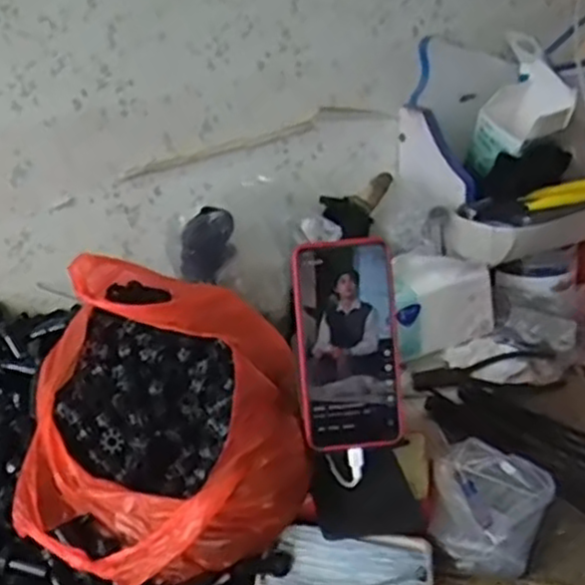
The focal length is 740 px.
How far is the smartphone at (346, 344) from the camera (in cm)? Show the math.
Opposite edges: (338, 240), (354, 448)
Real span parallel to the image plane ≈ 16.4 cm
Apparent span = √((354 − 338)² + (448 − 240)²) = 209 px
Depth = focal length × real span ÷ apparent span = 740 × 16.4 ÷ 209 = 58.1 cm
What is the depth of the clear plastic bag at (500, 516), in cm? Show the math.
Opposite edges: (511, 454), (465, 572)
Real span parallel to the image plane ≈ 10.6 cm
Apparent span = √((511 − 465)² + (572 − 454)²) = 127 px
Depth = focal length × real span ÷ apparent span = 740 × 10.6 ÷ 127 = 61.8 cm
